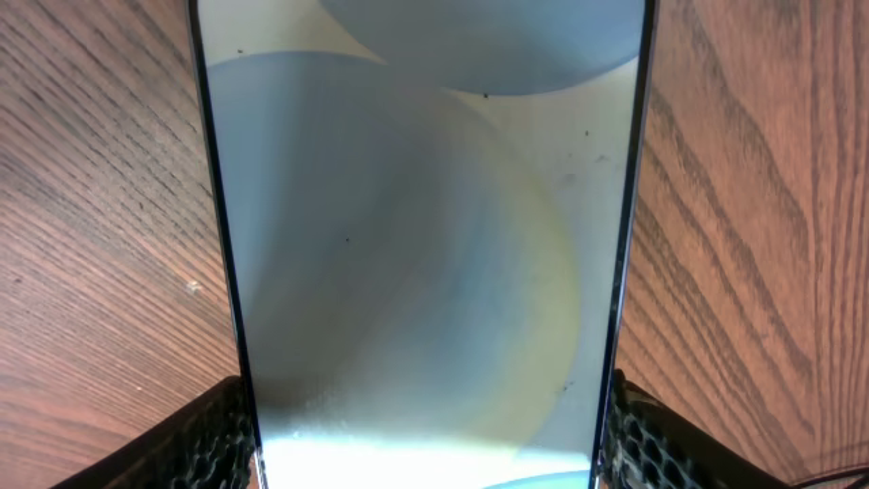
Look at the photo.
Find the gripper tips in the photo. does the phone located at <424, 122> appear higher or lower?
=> higher
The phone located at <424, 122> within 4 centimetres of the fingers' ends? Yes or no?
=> no
